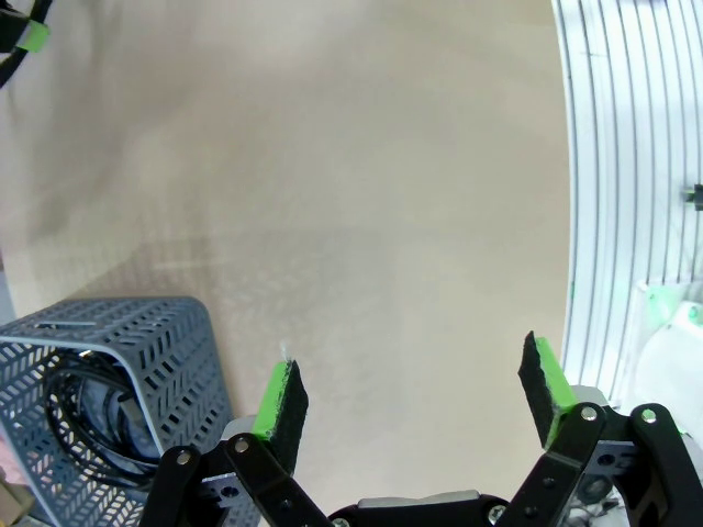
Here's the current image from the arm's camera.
So how far away from us is the grey lattice basket at column 177, row 363 in this picture (centimeters)? 26.8 centimetres
farther from camera: the spot at column 287, row 412 or the spot at column 324, row 506? The spot at column 324, row 506
I want to know how far the spot at column 428, row 415 is from the camera. [centimeters] 33.7 centimetres
what's the real distance the spot at column 561, row 436 to the grey lattice basket at column 177, row 363
[centimeters] 26.1 centimetres
Need depth of the spot at column 561, row 436 from the camera. [centimeters] 7.8 centimetres
So how far away from us is the spot at column 659, row 115 in this picture (centimeters)? 36.8 centimetres
the depth at the spot at column 472, row 358 (centimeters)? 31.9 centimetres
Give an estimate of the distance between the spot at column 287, row 412 and the spot at column 659, row 115. [centimeters] 53.5 centimetres
